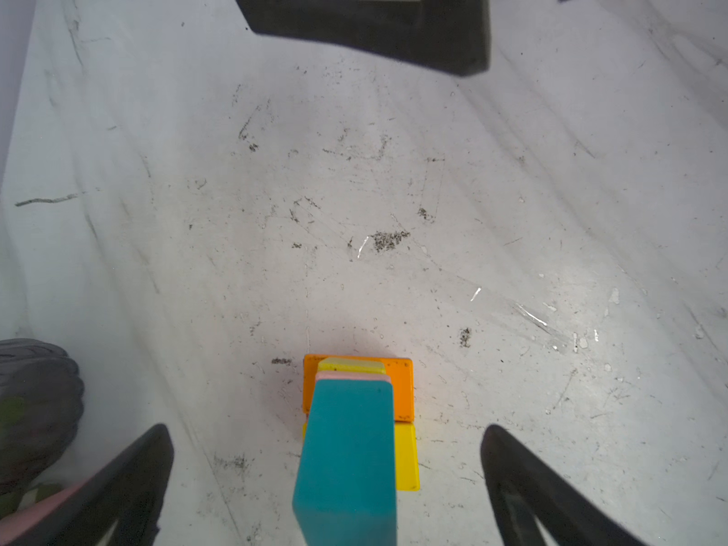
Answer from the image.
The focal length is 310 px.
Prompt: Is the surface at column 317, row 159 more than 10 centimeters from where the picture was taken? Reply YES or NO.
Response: YES

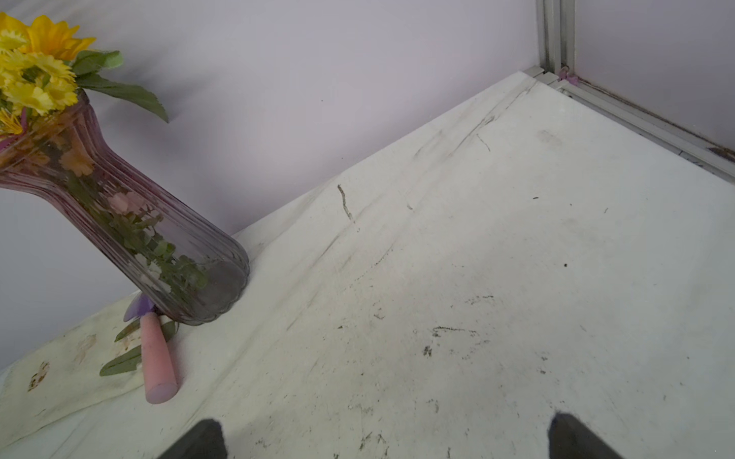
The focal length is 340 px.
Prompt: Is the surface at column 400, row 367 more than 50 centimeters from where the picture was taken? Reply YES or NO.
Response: NO

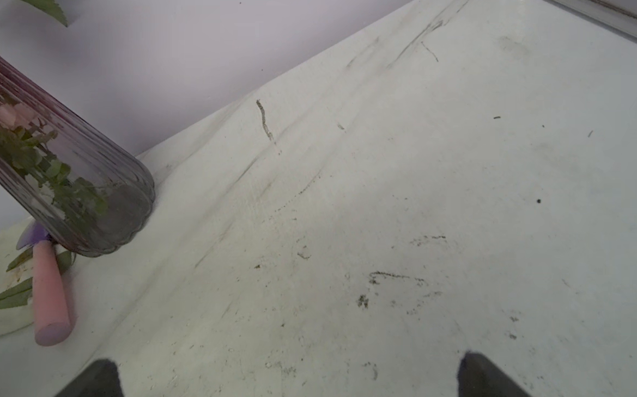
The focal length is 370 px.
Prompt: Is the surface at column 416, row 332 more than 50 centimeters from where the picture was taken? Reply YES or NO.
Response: NO

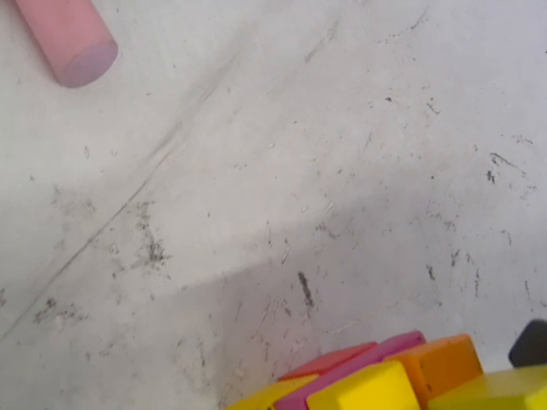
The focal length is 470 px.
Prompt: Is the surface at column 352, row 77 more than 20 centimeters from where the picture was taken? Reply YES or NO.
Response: YES

